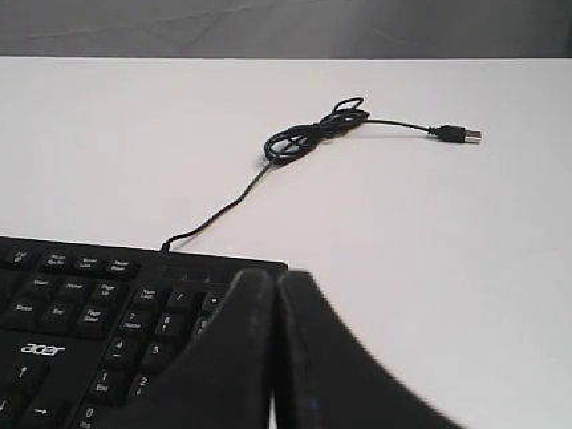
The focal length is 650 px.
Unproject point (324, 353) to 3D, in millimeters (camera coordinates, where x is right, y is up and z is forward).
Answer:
(5, -18, 87)

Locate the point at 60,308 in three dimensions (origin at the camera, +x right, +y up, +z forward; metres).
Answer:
(-0.124, -0.052, 0.362)

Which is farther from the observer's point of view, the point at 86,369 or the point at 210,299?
the point at 210,299

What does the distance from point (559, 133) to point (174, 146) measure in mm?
313

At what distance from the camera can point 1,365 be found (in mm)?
332

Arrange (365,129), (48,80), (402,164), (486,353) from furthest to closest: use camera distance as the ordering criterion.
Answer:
(48,80) → (365,129) → (402,164) → (486,353)

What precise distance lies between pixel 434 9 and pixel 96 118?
67.5 centimetres

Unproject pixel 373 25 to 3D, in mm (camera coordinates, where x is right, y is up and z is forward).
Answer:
(146, 313, 1074)

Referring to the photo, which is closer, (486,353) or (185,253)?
(486,353)

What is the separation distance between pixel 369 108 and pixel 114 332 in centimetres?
32.3

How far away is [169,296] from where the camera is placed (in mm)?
369

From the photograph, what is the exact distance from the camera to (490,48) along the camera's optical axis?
1.078 metres

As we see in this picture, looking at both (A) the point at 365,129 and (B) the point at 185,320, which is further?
(A) the point at 365,129

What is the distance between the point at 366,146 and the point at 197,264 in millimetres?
199

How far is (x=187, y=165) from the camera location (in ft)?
1.668

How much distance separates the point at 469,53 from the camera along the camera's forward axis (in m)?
1.088

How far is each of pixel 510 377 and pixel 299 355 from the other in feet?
0.956

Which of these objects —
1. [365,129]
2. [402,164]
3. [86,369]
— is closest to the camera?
[86,369]

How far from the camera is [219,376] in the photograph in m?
0.080

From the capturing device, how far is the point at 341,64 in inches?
25.75

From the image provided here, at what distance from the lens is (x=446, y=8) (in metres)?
1.045

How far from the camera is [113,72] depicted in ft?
2.131

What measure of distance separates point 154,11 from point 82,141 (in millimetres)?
609
